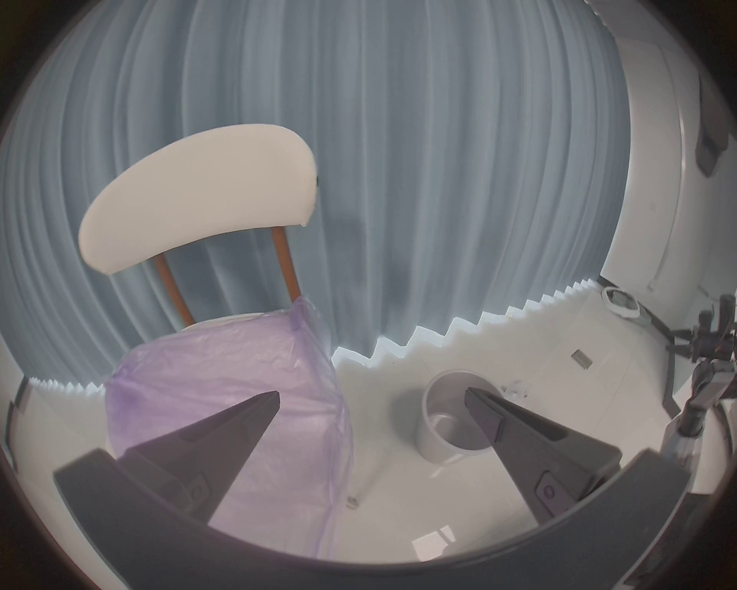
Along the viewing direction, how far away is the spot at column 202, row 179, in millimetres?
It's about 214mm away.
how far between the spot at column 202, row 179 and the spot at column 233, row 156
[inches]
Roughly 2.5in in a straight line.
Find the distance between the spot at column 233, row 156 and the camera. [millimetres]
205mm, roughly.
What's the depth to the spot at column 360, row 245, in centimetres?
Depth: 52.1cm.
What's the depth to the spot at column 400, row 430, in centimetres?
Close to 57.2cm.
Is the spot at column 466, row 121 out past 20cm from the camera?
Yes.
